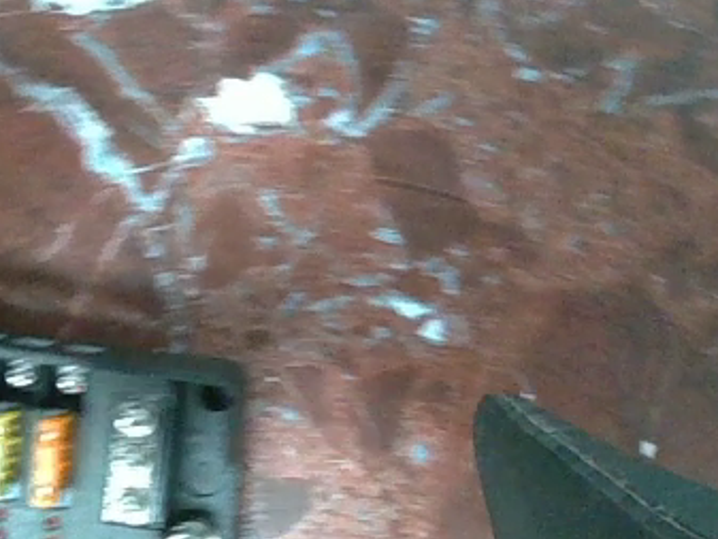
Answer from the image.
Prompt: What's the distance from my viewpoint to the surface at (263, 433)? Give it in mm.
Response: 204

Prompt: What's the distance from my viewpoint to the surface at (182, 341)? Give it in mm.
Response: 203

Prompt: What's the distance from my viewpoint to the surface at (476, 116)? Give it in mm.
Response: 204

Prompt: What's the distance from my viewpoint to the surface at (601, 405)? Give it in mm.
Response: 205

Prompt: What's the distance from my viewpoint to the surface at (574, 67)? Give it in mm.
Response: 204

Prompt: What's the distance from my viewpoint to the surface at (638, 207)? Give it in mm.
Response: 205

